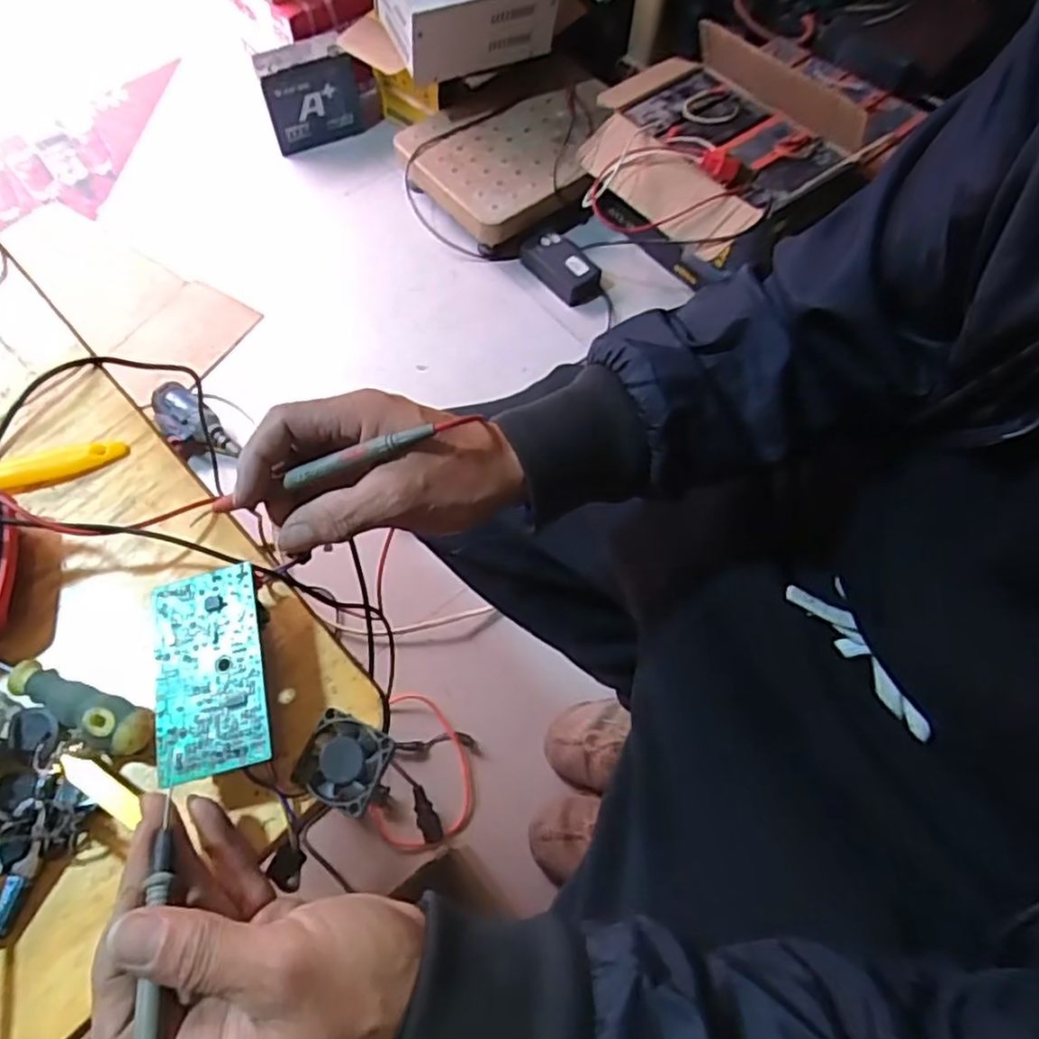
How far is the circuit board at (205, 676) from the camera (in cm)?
33.5
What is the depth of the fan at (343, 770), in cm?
33.8
